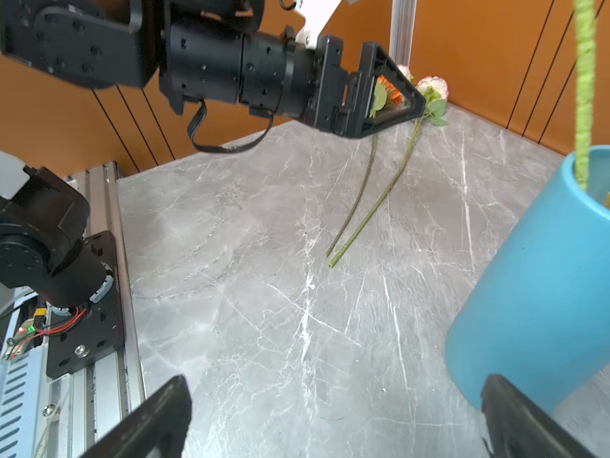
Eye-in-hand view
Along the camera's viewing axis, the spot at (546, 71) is 0.494 metres out.
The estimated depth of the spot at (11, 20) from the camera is 0.188 metres.
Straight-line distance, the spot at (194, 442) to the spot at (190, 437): 0.006 metres.
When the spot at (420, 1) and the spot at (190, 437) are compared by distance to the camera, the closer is the spot at (190, 437).
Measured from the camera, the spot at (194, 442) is 0.284 metres away.
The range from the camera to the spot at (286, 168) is 0.557 metres.
